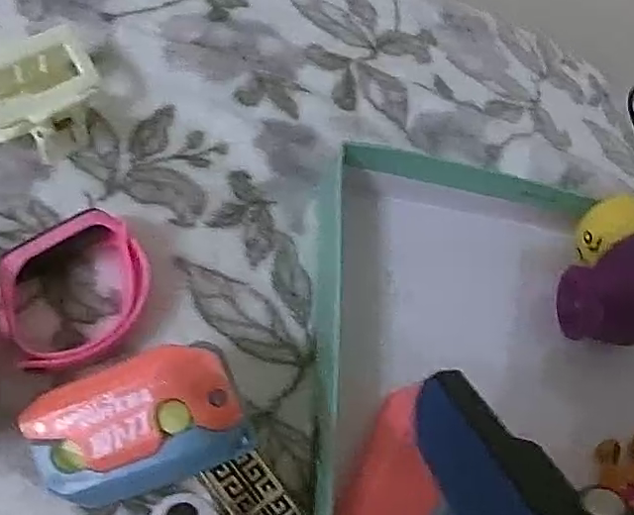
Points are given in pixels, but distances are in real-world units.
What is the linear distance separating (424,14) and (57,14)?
0.721 feet

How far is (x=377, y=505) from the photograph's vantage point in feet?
0.642

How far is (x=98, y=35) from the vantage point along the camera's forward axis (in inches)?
10.26

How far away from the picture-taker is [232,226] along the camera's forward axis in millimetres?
247

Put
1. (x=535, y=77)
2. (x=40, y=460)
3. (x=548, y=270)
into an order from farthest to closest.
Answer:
1. (x=535, y=77)
2. (x=548, y=270)
3. (x=40, y=460)

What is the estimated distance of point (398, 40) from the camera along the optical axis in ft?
1.108

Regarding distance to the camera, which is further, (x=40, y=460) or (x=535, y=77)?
(x=535, y=77)

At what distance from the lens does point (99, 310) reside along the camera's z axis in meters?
0.212

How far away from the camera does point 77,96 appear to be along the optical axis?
222mm

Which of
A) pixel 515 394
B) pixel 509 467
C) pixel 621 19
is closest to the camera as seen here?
pixel 509 467

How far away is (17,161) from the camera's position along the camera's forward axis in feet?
0.737

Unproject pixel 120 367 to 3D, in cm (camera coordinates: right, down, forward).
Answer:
(-5.9, 3.5, 17.7)

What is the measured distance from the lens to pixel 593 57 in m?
0.440

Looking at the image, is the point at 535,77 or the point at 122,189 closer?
the point at 122,189

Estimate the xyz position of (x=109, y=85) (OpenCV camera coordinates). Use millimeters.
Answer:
(-92, -78, 257)

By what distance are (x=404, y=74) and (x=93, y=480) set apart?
0.255 m

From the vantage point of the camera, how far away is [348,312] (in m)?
0.244

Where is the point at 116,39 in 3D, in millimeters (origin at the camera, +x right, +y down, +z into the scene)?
(-92, -104, 264)

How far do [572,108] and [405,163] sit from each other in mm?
180

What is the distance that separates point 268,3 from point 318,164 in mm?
110

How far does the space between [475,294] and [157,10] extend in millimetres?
210

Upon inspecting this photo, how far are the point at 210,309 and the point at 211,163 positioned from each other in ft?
0.218

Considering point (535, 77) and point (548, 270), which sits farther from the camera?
point (535, 77)
